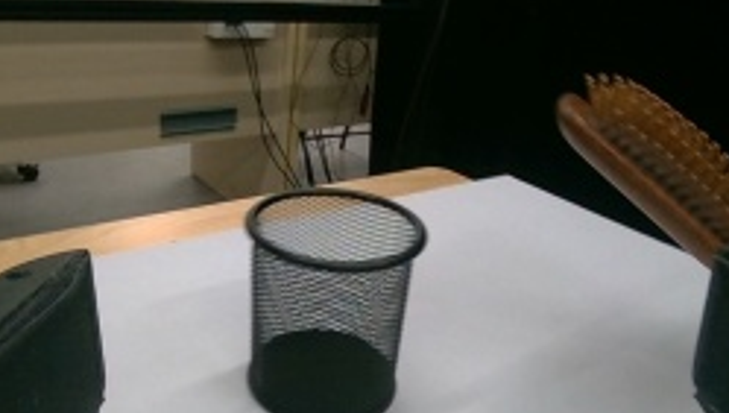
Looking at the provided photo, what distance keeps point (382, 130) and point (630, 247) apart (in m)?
1.08

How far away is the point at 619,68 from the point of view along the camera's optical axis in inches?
55.62

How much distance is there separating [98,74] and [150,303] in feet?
3.82

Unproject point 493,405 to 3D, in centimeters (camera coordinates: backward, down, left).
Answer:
(-35.1, 11.0, -7.1)

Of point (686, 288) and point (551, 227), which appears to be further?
point (551, 227)

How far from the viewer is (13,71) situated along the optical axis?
1.29 m

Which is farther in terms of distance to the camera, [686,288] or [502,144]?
[502,144]

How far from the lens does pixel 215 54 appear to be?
1561 millimetres

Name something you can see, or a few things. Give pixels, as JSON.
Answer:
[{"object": "round black wire-mesh cup", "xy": [335, 306]}]

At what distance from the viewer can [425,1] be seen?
1.50m

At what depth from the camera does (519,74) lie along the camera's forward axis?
159.7 centimetres

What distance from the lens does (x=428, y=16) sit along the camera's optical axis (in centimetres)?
150.0

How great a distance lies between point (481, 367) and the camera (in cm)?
38.3

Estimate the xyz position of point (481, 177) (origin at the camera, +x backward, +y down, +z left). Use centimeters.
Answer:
(-174.3, -7.8, -31.4)

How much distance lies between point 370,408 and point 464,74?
1.35 m

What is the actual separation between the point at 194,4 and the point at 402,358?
961 millimetres

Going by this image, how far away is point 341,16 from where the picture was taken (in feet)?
4.54

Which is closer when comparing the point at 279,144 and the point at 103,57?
the point at 103,57
